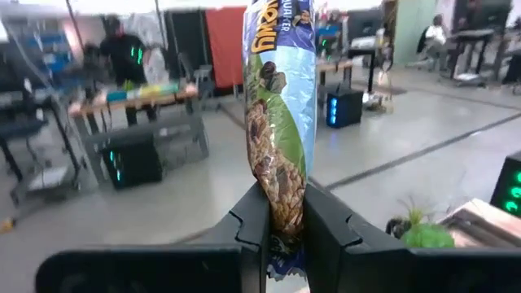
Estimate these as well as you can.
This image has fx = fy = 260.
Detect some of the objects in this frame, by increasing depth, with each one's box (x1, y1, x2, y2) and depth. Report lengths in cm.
green plant: [386, 198, 455, 248]; 56.9 cm
wooden workbench: [439, 199, 521, 247]; 83.4 cm
wooden workbench: [68, 88, 198, 116]; 222.2 cm
black computer tower: [101, 135, 163, 190]; 262.4 cm
black desk: [0, 97, 80, 182]; 263.5 cm
black computer tower: [326, 85, 364, 129]; 375.4 cm
red fabric panel: [206, 7, 246, 88]; 409.6 cm
black desk: [348, 47, 378, 94]; 416.4 cm
black desk: [449, 29, 494, 79]; 506.2 cm
black office chair: [405, 27, 440, 72]; 554.6 cm

